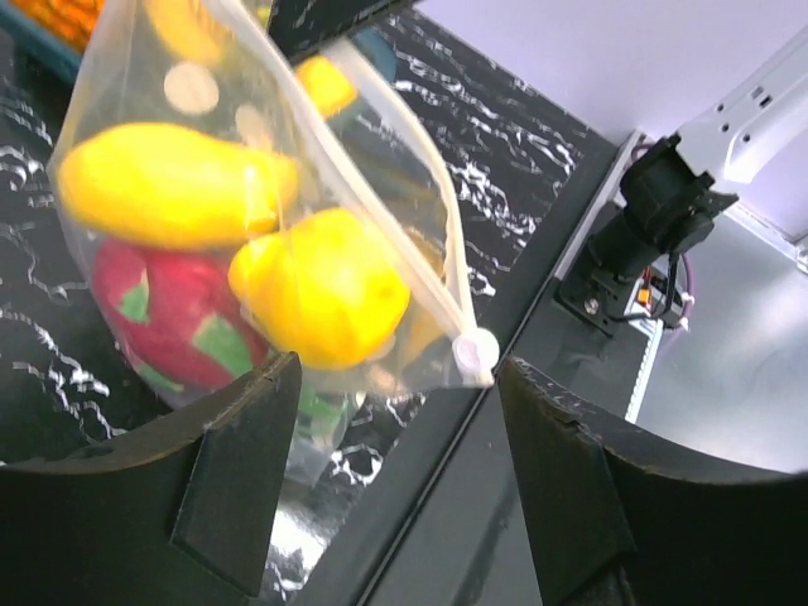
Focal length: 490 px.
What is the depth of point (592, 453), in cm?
7.9
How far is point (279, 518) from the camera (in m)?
0.315
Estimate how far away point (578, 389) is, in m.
0.443
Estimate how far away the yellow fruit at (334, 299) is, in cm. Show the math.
Actual size ≈ 6.7 cm
Opposite edges: (284, 233), (374, 352)
Apparent size = √((374 - 284)² + (352 - 233)²) = 149 px
Depth = focal length · actual size / apparent size = 490 · 6.7 / 149 = 22.0 cm
